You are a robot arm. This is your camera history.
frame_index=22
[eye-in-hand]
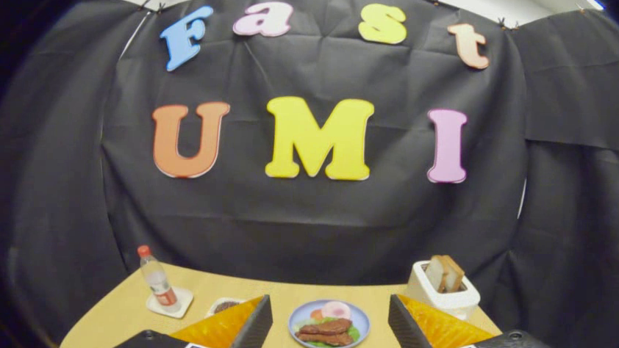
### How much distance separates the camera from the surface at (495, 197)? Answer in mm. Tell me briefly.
715 mm or so.

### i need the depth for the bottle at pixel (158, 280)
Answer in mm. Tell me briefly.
Close to 439 mm.

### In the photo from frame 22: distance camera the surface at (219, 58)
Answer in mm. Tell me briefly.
About 779 mm.

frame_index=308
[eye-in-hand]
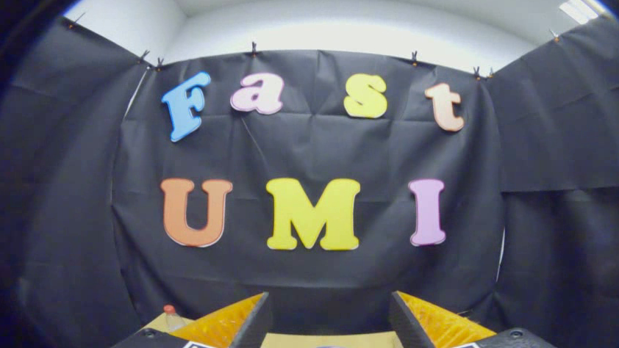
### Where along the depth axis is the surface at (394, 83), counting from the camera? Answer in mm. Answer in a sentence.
Its depth is about 1040 mm.

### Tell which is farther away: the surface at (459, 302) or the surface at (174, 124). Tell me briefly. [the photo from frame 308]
The surface at (174, 124), by depth.

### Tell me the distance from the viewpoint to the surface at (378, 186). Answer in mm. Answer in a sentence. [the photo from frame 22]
The surface at (378, 186) sits about 778 mm away.

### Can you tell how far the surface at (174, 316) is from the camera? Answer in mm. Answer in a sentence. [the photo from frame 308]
It's roughly 452 mm from the lens.

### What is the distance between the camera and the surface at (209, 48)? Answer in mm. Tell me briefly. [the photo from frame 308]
1149 mm, roughly.

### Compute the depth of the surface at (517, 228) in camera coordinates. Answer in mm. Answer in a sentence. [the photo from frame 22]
It's roughly 677 mm from the lens.

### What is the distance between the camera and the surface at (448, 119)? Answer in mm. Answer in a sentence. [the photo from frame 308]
The surface at (448, 119) sits about 967 mm away.

